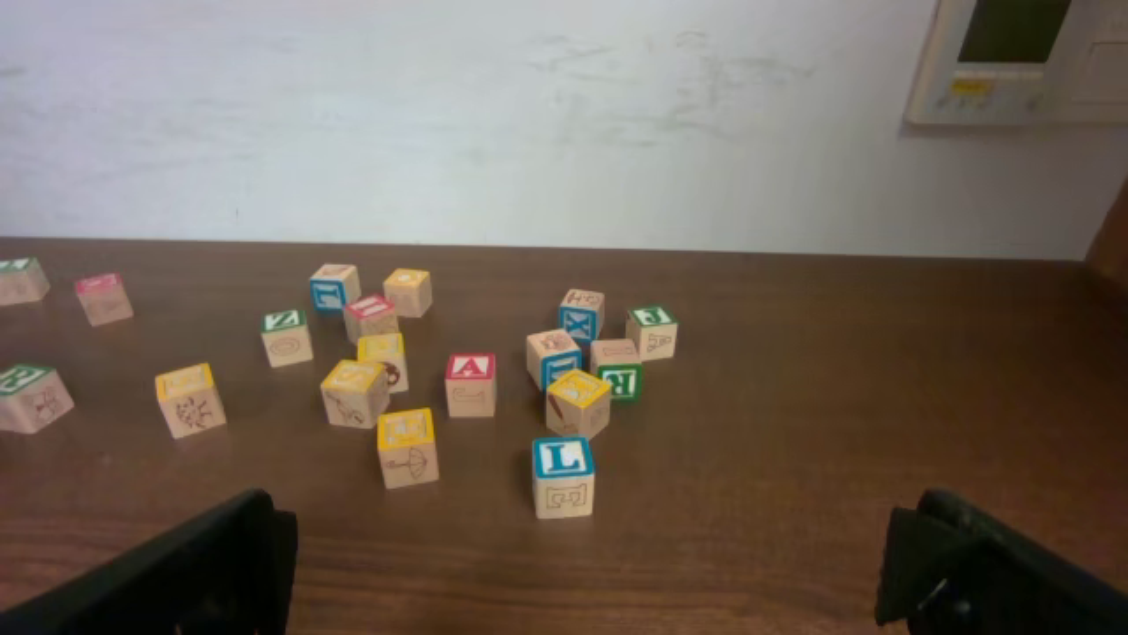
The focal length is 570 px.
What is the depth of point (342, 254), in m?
0.611
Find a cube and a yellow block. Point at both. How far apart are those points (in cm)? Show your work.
Cube: pixel (189, 403), depth: about 35.5 cm
Yellow block: pixel (406, 429), depth: about 32.2 cm
Gap in the image plane: about 14.5 cm
Depth gap = 35.5 - 32.2 = 3.3 cm
Total distance = sqrt(gap in the image plane^2 + depth gap^2) = sqrt(14.5^2 + 3.3^2) = 14.9 cm
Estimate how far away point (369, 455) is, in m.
0.347
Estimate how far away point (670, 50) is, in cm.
54.1
